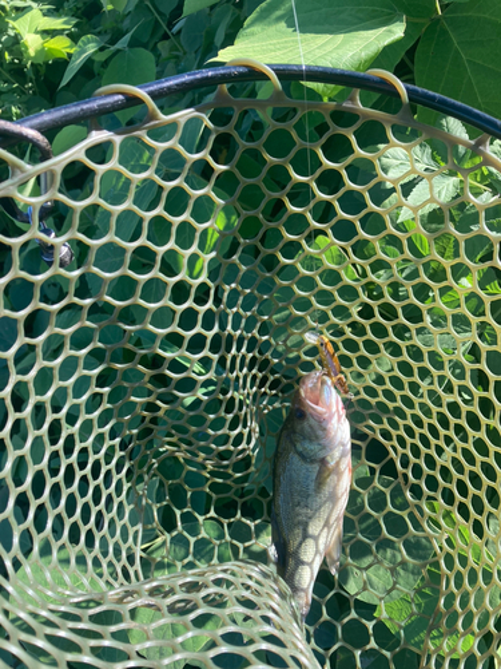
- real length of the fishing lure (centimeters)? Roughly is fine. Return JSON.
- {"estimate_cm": 6}
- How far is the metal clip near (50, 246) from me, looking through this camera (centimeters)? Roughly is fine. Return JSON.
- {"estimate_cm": 58}
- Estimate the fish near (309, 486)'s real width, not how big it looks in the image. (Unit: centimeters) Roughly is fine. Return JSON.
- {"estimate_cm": 6}
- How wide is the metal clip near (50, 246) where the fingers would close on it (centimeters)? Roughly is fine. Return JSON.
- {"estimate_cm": 2}
